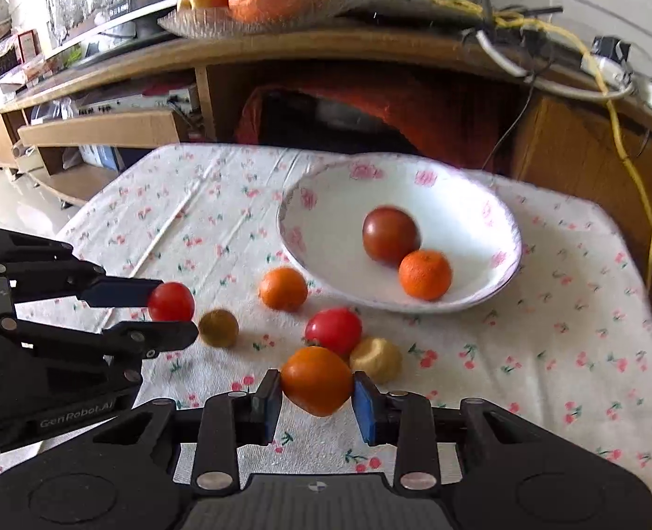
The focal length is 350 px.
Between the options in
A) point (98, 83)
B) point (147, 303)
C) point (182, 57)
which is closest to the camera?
point (147, 303)

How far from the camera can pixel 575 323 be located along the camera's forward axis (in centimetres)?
20.6

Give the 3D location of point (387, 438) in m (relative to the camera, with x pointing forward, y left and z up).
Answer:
(0.089, -0.018, -0.049)

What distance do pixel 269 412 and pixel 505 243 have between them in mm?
211

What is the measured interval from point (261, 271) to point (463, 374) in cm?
15.5

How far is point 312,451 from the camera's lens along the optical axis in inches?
6.25

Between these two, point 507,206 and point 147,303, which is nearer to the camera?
point 147,303

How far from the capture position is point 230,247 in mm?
269

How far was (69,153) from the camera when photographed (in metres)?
0.729

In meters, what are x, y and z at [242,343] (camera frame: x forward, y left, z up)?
(0.206, 0.052, -0.048)

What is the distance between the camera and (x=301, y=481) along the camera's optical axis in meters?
0.053

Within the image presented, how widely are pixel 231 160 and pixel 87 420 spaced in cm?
31.9

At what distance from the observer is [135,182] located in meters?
0.345

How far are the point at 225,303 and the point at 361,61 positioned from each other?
405 millimetres

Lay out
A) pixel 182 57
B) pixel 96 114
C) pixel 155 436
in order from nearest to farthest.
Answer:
pixel 155 436 < pixel 182 57 < pixel 96 114

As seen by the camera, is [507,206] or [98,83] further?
[98,83]

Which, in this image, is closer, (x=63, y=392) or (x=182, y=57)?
(x=63, y=392)

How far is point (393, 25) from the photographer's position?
0.353 meters

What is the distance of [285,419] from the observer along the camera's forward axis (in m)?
0.172

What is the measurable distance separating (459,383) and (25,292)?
9.24 inches

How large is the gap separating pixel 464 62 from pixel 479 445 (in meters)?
0.330

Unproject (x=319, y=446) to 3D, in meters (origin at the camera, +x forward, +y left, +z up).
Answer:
(0.161, 0.003, -0.093)

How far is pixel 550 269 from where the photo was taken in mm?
245
